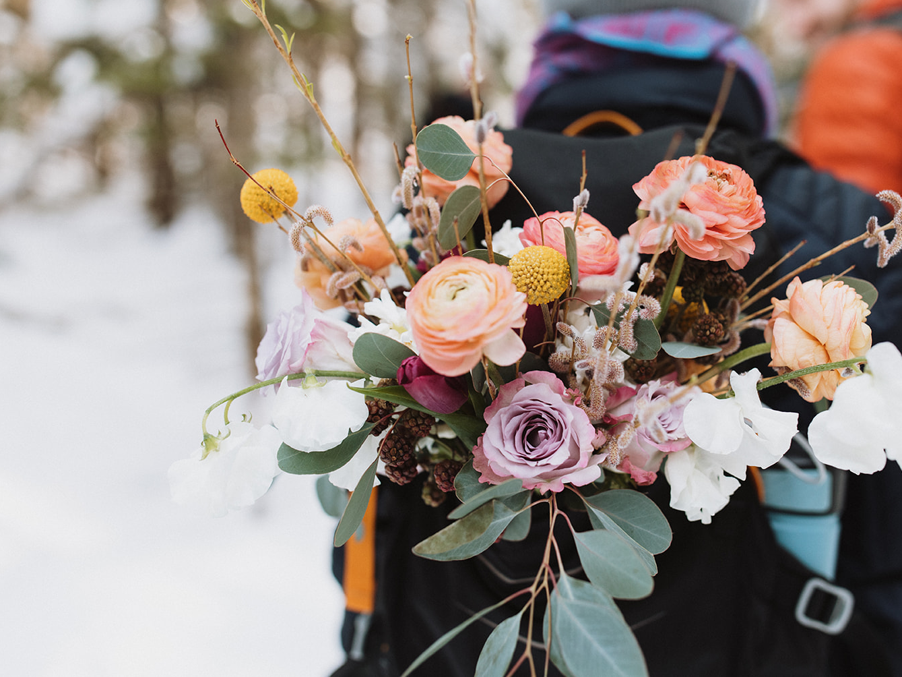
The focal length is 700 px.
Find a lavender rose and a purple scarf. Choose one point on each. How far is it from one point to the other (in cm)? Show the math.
Lavender rose: pixel (537, 437), depth: about 33.3 cm
Purple scarf: pixel (641, 50), depth: about 60.2 cm
Difference in the image plane: about 30.2 cm
Depth difference = 60.2 - 33.3 = 26.9 cm
Distance = sqrt(difference in the image plane^2 + depth difference^2) = sqrt(30.2^2 + 26.9^2) = 40.4 cm
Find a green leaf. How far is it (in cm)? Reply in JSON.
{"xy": [467, 534], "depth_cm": 33.6}
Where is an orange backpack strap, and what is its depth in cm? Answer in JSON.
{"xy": [362, 563], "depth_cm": 57.1}
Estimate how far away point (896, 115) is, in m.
0.833
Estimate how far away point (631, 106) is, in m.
0.583
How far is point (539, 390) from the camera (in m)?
0.325
